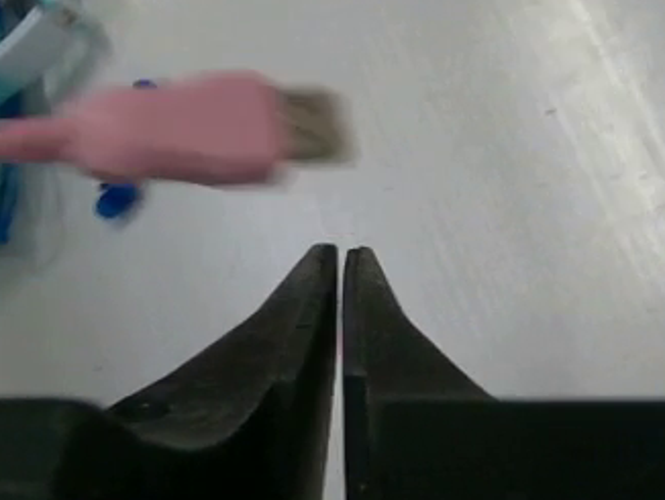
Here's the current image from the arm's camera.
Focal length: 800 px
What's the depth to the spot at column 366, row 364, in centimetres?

Around 9.0 centimetres.

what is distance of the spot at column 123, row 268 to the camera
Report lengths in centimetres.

That's 36.3 centimetres.

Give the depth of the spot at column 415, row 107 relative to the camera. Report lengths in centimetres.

Approximately 31.0 centimetres.

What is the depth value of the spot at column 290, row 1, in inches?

Approximately 13.5 inches.

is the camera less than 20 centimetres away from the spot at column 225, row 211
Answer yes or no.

No

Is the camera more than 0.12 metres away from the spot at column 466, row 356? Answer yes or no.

Yes

